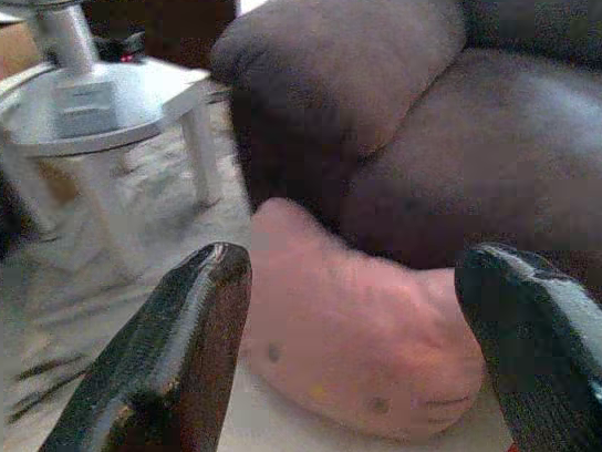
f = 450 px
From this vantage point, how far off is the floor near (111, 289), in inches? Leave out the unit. 38.1
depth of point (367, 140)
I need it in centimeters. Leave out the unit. 60.2
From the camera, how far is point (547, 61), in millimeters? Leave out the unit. 871
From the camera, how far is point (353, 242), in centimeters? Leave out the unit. 70.4
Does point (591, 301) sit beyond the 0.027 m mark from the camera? Yes
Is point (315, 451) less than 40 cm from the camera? No
